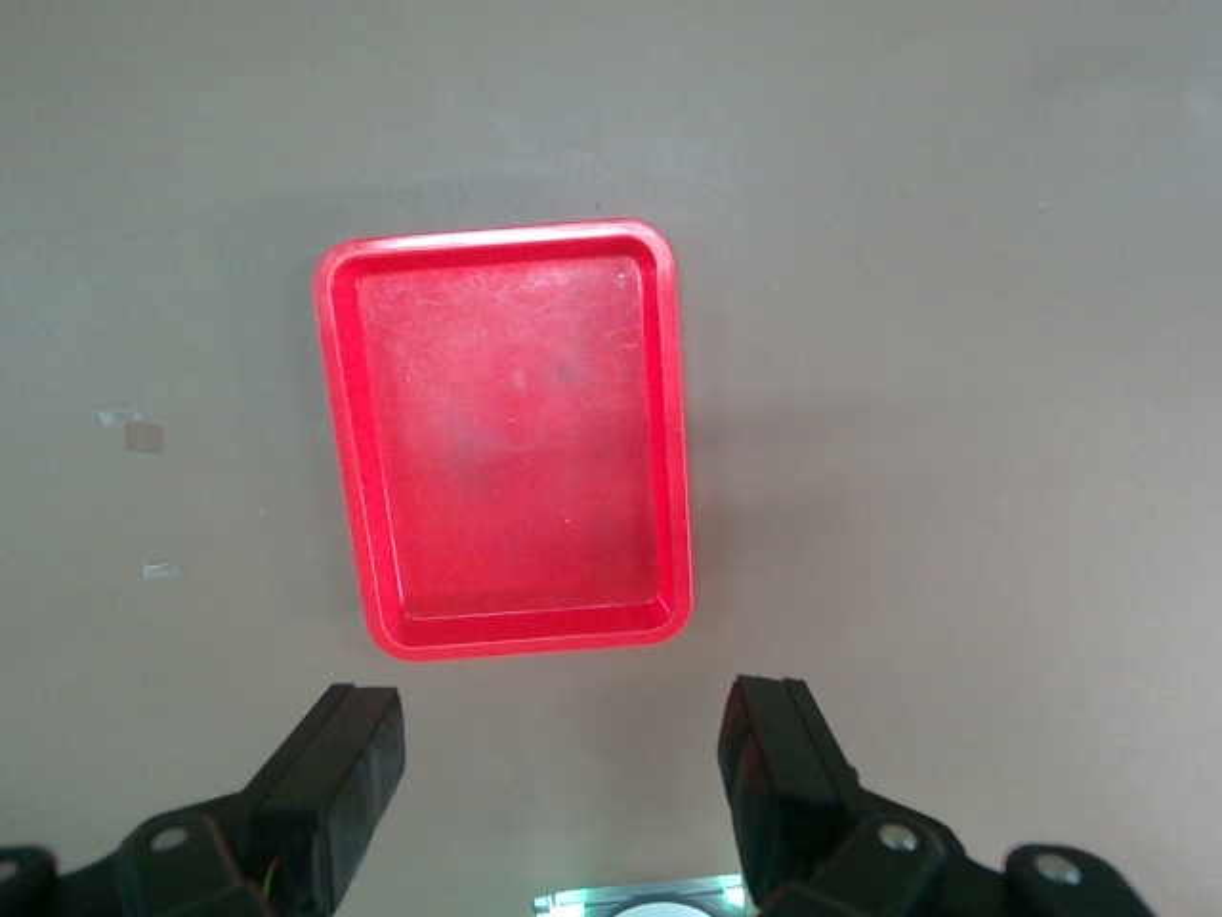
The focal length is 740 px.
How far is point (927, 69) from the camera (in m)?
0.533
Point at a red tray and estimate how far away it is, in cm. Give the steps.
Location: (503, 362)
Endpoints: (491, 231), (523, 650)
Apparent size = √((523 − 491)² + (650 − 231)²) = 420 px
True size ≈ 32.8 cm
Depth = focal length × true size / apparent size = 740 × 32.8 / 420 = 57.8 cm
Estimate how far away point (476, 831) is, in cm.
67.5
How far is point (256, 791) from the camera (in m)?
0.164
